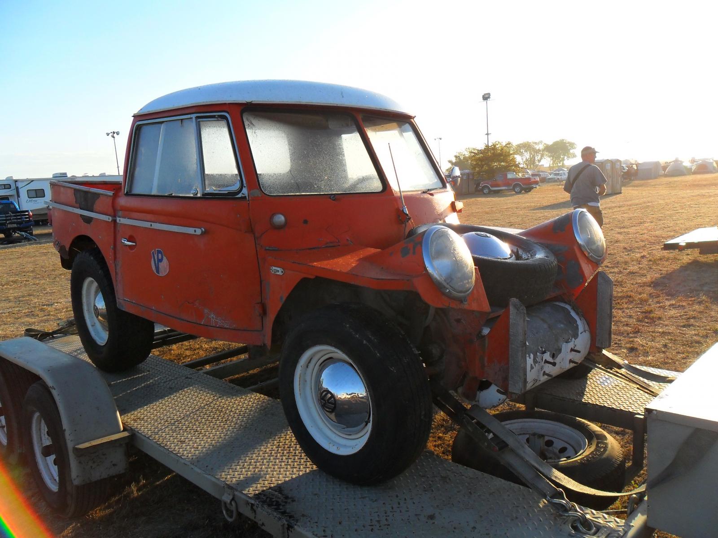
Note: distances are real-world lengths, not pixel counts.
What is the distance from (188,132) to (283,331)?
4.67 ft

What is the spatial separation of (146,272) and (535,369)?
8.49ft

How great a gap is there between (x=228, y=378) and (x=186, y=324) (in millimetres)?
1662

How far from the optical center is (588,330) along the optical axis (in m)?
3.17

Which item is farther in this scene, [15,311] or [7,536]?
[15,311]

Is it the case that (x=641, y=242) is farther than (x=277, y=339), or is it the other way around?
(x=641, y=242)

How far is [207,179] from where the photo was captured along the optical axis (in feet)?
11.2

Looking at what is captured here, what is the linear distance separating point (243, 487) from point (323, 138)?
2.05 meters

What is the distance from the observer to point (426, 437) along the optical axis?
94.0 inches

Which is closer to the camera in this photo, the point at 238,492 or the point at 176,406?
the point at 238,492

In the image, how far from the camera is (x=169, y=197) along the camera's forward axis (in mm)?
3646

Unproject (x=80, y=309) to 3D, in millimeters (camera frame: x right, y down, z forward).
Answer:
(-2317, 337, 4668)

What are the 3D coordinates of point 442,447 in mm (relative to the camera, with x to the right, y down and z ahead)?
(576, 1237, 3887)

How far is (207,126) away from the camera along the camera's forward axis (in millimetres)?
3422

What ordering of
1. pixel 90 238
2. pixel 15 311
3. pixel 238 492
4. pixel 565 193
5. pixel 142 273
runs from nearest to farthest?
pixel 238 492, pixel 142 273, pixel 90 238, pixel 15 311, pixel 565 193

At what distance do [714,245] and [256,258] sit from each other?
777cm

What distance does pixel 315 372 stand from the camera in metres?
2.69

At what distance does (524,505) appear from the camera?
225 centimetres

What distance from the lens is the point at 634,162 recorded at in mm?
50469

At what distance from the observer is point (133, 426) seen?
125 inches

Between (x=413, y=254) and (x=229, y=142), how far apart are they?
57.8 inches

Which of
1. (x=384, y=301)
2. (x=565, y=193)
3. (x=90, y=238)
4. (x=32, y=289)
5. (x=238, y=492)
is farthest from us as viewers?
(x=565, y=193)

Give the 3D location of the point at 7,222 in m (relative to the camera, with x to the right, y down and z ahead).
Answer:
(-13.24, -1.75, 21.19)
